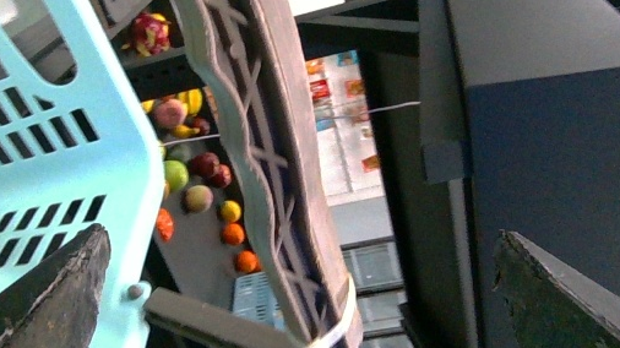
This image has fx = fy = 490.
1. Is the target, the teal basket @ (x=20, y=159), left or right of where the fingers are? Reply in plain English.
Aligning the TCP with the teal basket @ (x=20, y=159) requires a shift to the left.
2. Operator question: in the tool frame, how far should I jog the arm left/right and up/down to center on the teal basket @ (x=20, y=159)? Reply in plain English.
To line the gripper up with the teal basket @ (x=20, y=159) in its own frame, it should move 0.167 meters left and 0.103 meters down.
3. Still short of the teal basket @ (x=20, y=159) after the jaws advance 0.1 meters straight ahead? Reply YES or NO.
YES.
